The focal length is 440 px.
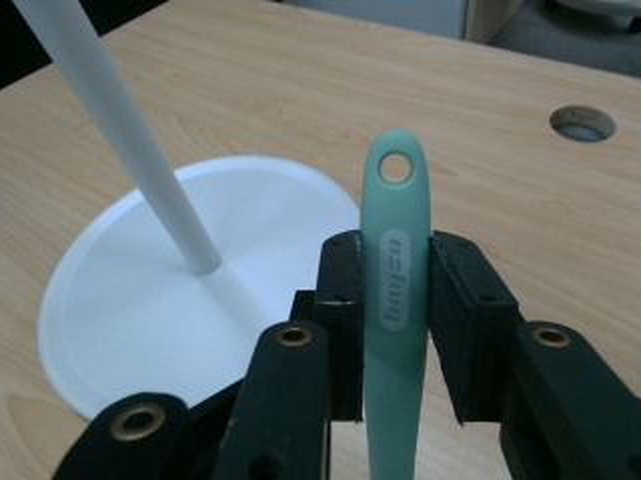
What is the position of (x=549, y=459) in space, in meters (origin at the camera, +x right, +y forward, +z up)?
(0.033, 0.060, -0.032)

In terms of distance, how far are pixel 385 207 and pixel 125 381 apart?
0.685 ft

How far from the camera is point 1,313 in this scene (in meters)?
0.30

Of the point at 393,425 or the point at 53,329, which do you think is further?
the point at 53,329

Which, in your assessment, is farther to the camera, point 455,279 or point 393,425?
point 393,425

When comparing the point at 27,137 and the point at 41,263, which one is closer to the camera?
the point at 41,263

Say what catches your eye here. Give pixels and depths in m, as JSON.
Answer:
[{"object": "green spatula", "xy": [395, 301], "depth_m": 0.093}]

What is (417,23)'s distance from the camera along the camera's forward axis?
143.6 centimetres

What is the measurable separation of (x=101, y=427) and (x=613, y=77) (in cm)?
45.3

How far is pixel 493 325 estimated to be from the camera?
7.0 centimetres

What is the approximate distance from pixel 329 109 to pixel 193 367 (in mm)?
251

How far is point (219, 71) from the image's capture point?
464mm

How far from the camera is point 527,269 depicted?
25.4cm

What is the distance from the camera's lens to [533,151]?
0.32 m

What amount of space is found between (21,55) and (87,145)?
119.3 centimetres

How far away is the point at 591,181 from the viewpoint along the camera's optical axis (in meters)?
0.29

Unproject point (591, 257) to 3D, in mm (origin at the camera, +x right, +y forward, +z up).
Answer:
(166, 252, -10)

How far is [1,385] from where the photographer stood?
0.26 m
